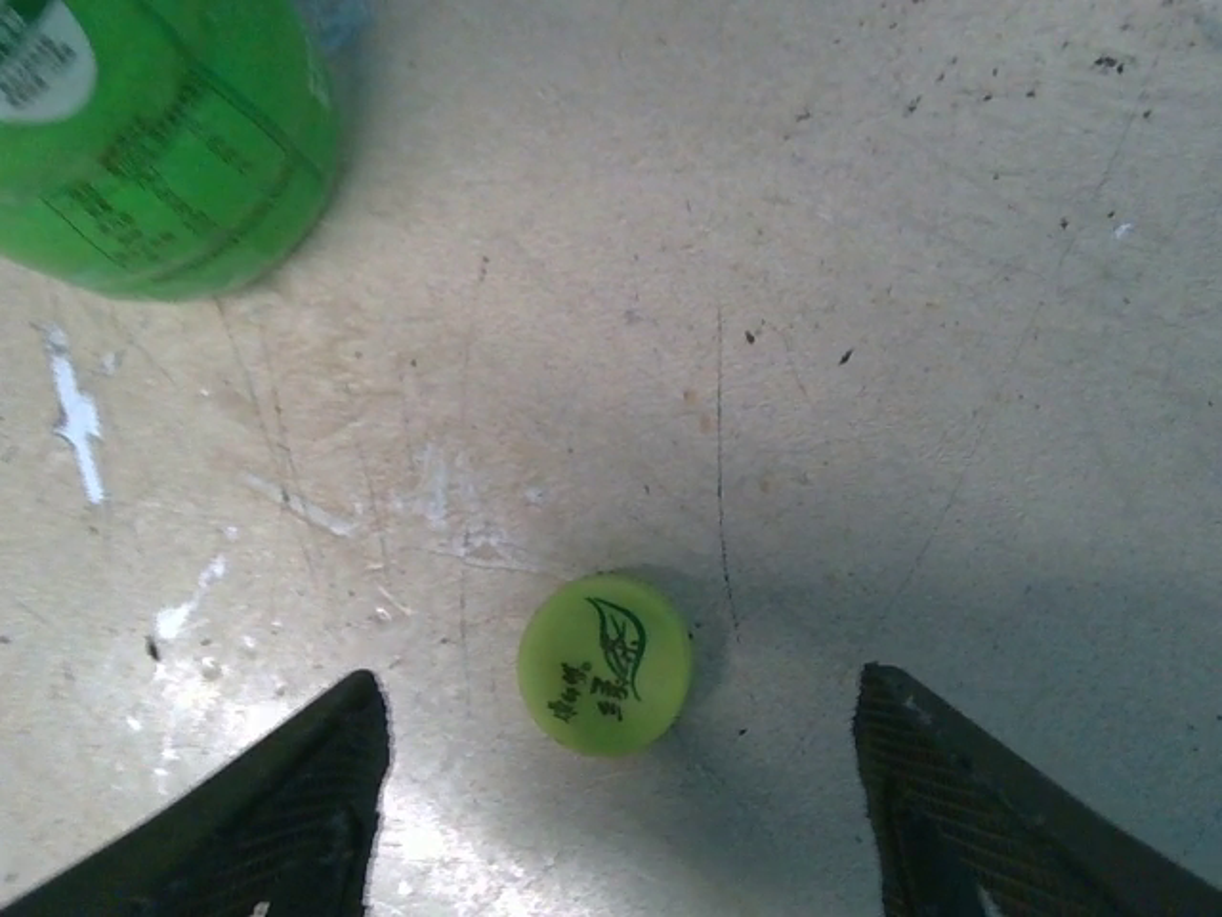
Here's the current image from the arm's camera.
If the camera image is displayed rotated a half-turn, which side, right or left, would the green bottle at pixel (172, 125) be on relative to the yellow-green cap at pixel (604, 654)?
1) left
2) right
2)
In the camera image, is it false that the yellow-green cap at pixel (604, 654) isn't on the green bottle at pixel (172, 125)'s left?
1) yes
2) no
2)
